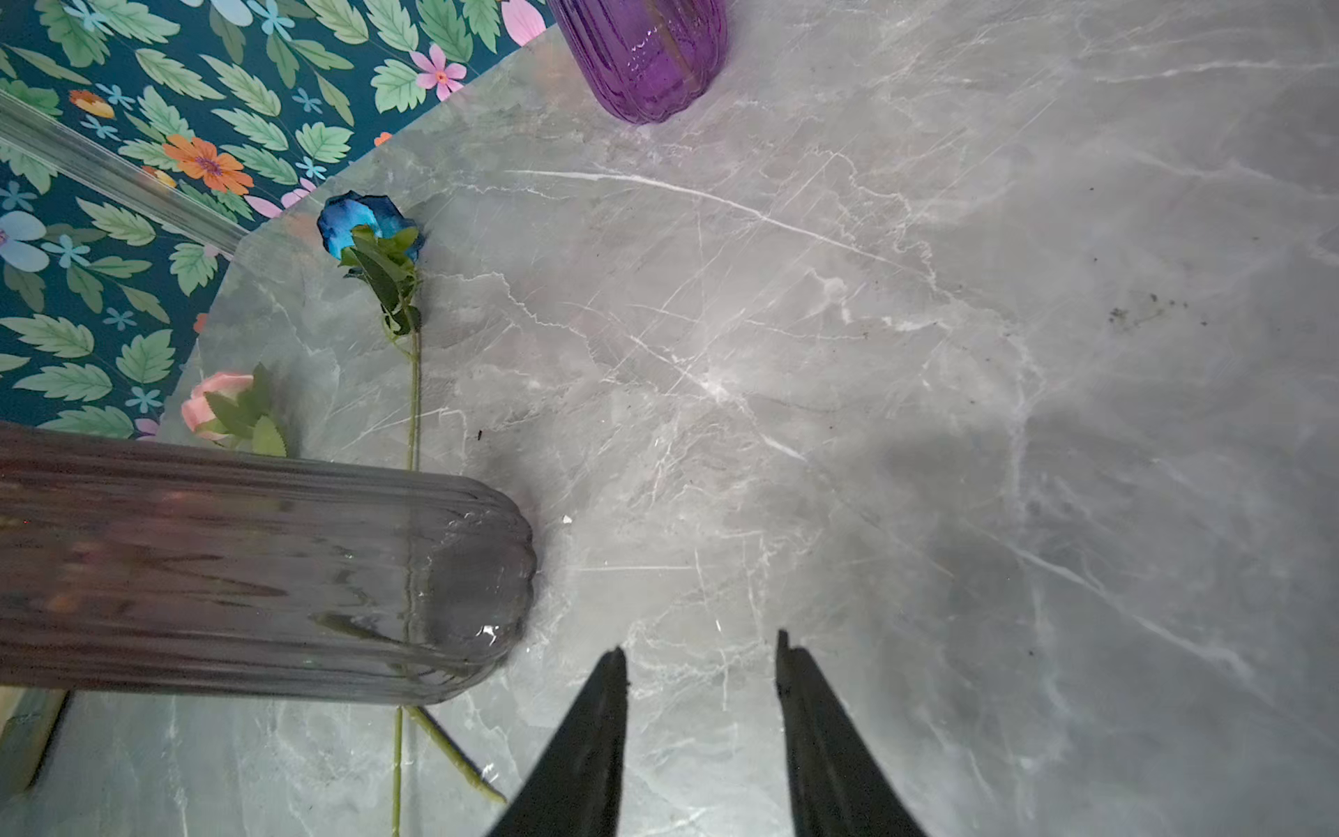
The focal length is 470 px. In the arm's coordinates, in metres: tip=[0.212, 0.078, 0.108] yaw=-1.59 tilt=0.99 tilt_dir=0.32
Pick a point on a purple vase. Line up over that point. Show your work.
Purple vase: at (648, 47)
Where the gripper would land: (821, 656)
Offset right in the image ≈ -0.061 m
Offset up in the image ≈ 0.332 m
Image right, in the arm's axes = (cos(yaw), sin(yaw)) = (cos(-1.59), sin(-1.59)) = (-0.019, -1.000)
Image up, in the arm's axes = (-sin(yaw), cos(yaw)) = (1.000, -0.019)
Move = offset right * image right + offset up * image up = -0.061 * (-0.019, -1.000) + 0.332 * (1.000, -0.019) = (0.333, 0.055) m
New position = tip + move = (0.212, 0.078) + (0.333, 0.055) = (0.545, 0.133) m
Length of the move = sqrt(0.333^2 + 0.055^2) = 0.338 m
Lined up already (within 0.02 m)? 0.338 >= 0.02, so no
